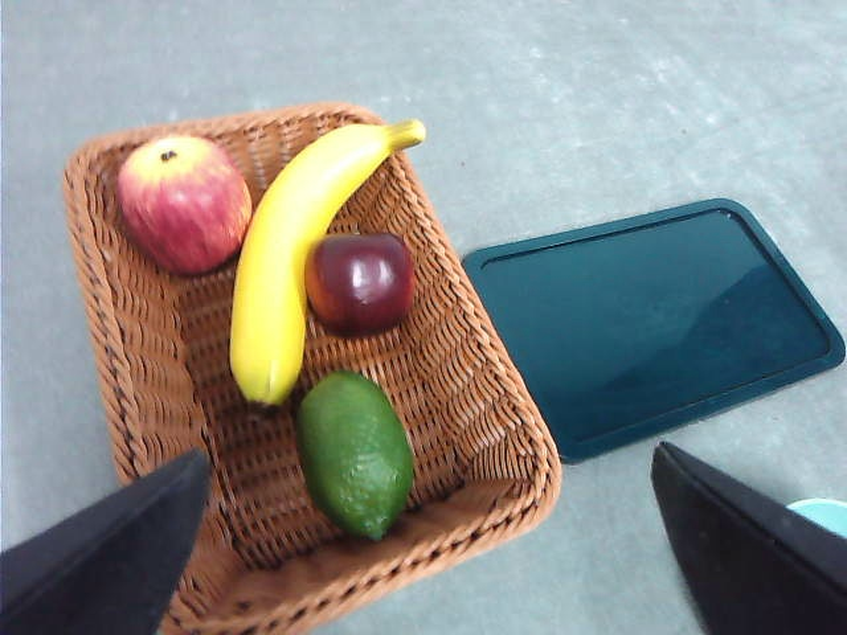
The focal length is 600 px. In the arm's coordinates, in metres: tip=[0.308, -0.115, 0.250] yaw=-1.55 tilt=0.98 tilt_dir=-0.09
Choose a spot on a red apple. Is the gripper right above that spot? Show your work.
Red apple: at (183, 195)
Spot straight below the gripper: (376, 606)
Gap right in the picture ≈ -0.115 m
Gap up in the picture ≈ 0.192 m
Picture right, in the arm's axes = (cos(yaw), sin(yaw)) = (cos(-1.55), sin(-1.55)) = (0.021, -1.000)
Picture up, in the arm's axes = (-sin(yaw), cos(yaw)) = (1.000, 0.021)
Move = gap right × picture right + gap up × picture up = -0.115 × (0.021, -1.000) + 0.192 × (1.000, 0.021) = (0.190, 0.119) m
New position = tip + move = (0.308, -0.115) + (0.190, 0.119) = (0.498, 0.004) m
Length of the move = √(0.190² + 0.119²) = 0.224 m
Lined up (within 0.02 m)? 0.224 ≥ 0.02, so no
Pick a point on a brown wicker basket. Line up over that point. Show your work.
Brown wicker basket: at (271, 568)
Spot straight below the gripper: (376, 606)
Gap right in the picture ≈ -0.050 m
Gap up in the picture ≈ 0.024 m
Picture right, in the arm's axes = (cos(yaw), sin(yaw)) = (cos(-1.55), sin(-1.55)) = (0.021, -1.000)
Picture up, in the arm's axes = (-sin(yaw), cos(yaw)) = (1.000, 0.021)
Move = gap right × picture right + gap up × picture up = -0.050 × (0.021, -1.000) + 0.024 × (1.000, 0.021) = (0.023, 0.051) m
New position = tip + move = (0.308, -0.115) + (0.023, 0.051) = (0.331, -0.064) m
Length of the move = √(0.023² + 0.051²) = 0.056 m
Lined up already (within 0.02 m)? 0.056 ≥ 0.02, so no
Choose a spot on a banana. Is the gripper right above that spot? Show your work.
Banana: at (295, 212)
Spot straight below the gripper: (376, 606)
Gap right in the picture ≈ -0.059 m
Gap up in the picture ≈ 0.206 m
Picture right, in the arm's axes = (cos(yaw), sin(yaw)) = (cos(-1.55), sin(-1.55)) = (0.021, -1.000)
Picture up, in the arm's axes = (-sin(yaw), cos(yaw)) = (1.000, 0.021)
Move = gap right × picture right + gap up × picture up = -0.059 × (0.021, -1.000) + 0.206 × (1.000, 0.021) = (0.205, 0.063) m
New position = tip + move = (0.308, -0.115) + (0.205, 0.063) = (0.513, -0.052) m
Length of the move = √(0.205² + 0.063²) = 0.214 m
Lined up (within 0.02 m)? 0.214 ≥ 0.02, so no
